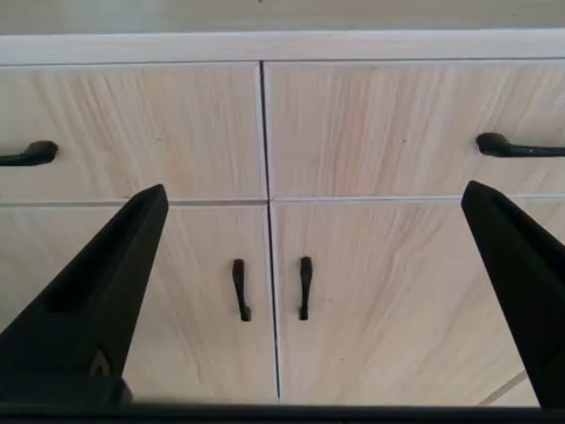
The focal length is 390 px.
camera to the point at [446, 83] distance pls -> 25.7 cm
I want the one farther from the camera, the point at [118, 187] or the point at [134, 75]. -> the point at [118, 187]
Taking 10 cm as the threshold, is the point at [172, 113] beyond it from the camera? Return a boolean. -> true
